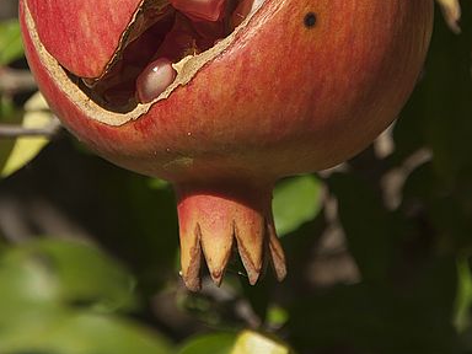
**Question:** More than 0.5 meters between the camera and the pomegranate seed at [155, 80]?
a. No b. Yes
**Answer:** a

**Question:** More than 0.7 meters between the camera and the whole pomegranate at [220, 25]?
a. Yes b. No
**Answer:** b

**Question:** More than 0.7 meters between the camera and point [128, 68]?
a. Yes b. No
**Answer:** b

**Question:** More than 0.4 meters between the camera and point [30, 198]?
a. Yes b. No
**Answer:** a

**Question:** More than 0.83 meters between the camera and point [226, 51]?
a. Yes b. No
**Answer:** b

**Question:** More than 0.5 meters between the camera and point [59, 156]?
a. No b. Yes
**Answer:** b

